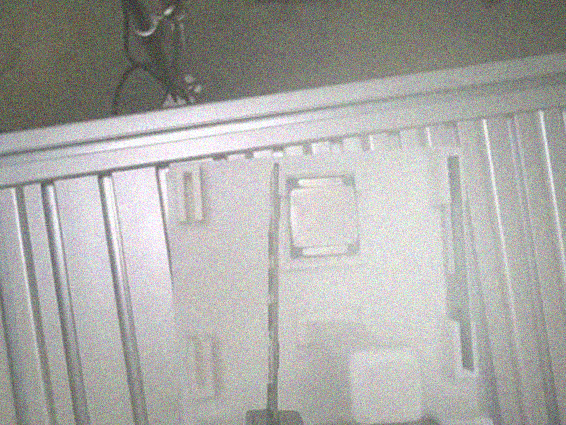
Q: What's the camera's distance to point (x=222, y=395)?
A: about 337 millimeters
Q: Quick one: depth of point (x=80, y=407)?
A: about 333 millimeters
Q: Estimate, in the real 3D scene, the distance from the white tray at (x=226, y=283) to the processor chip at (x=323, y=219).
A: about 76 millimeters
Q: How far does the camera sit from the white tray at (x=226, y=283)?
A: about 341 millimeters
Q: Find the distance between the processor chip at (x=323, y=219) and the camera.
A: about 336 millimeters
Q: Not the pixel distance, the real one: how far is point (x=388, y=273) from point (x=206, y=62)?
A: about 989 millimeters
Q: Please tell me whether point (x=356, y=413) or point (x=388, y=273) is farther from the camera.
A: point (x=388, y=273)
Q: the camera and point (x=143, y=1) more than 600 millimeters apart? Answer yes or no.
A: no
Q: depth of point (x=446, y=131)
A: about 373 millimeters
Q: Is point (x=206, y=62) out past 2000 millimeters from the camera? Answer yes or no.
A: no
